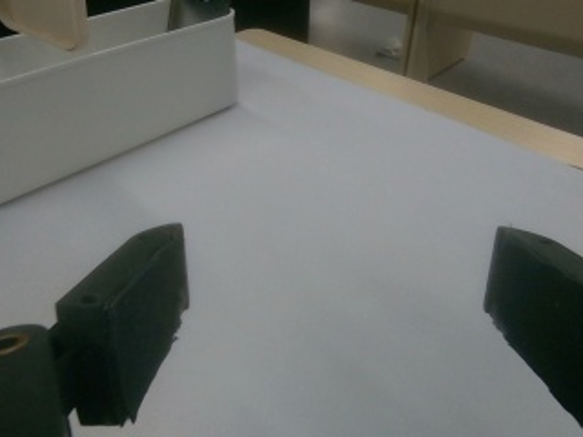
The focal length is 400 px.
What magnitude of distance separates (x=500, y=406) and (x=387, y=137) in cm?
25.5

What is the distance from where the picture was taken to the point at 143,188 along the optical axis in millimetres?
338

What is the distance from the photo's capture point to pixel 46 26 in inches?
12.00

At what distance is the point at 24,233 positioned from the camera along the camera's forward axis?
0.993 ft

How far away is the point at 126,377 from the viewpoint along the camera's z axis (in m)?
0.069

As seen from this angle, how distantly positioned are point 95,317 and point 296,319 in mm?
187

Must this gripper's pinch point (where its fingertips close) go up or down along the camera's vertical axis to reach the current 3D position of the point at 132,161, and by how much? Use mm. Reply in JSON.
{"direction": "up", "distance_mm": 59}

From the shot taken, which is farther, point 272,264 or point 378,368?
point 272,264

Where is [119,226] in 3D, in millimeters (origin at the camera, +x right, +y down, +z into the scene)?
(-131, 6, 305)

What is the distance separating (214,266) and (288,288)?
55 mm

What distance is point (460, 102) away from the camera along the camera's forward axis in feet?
1.540

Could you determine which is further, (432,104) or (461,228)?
(432,104)

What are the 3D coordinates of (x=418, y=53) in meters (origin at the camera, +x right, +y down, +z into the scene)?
(0.577, -0.751, 1.784)

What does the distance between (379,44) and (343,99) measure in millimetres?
2044

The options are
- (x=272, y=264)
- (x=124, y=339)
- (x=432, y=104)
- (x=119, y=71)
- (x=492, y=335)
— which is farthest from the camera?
(x=432, y=104)

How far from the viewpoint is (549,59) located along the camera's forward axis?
6.922 ft

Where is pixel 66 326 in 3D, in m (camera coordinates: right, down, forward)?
(-0.036, 0.018, 0.065)

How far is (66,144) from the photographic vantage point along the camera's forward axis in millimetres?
331

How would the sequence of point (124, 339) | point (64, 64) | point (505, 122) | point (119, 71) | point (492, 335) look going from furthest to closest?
point (505, 122) > point (119, 71) > point (64, 64) > point (492, 335) > point (124, 339)

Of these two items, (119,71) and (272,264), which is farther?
(119,71)

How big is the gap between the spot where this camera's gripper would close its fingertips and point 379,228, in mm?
190

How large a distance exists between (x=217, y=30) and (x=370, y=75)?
243mm

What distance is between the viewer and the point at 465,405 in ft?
0.659

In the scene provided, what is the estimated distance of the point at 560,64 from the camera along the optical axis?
6.753 feet

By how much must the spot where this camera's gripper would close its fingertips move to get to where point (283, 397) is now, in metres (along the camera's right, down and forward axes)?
(-0.016, 0.088, 0.096)

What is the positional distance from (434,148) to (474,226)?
10.5 centimetres

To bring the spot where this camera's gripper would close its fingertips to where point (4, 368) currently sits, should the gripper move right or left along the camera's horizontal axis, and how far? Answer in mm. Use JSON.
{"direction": "left", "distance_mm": 52}
